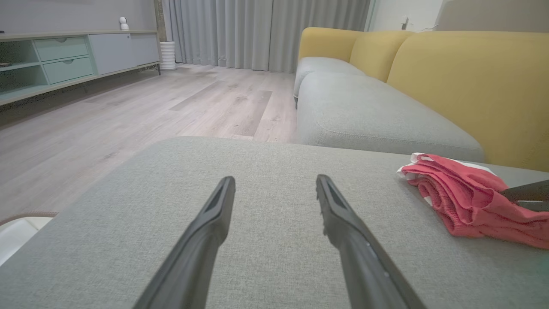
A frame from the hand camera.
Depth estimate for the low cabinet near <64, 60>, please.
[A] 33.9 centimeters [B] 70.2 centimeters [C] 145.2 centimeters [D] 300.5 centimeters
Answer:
[C] 145.2 centimeters
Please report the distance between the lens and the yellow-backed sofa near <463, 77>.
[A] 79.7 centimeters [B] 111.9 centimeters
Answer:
[A] 79.7 centimeters
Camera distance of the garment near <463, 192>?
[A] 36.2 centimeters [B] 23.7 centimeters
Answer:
[B] 23.7 centimeters
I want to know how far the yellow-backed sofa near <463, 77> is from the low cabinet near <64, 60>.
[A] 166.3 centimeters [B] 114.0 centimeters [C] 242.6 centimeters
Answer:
[C] 242.6 centimeters
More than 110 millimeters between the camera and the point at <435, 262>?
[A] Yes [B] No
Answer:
[A] Yes
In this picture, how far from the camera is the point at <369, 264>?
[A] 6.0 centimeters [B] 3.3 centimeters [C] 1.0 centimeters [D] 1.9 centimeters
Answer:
[A] 6.0 centimeters
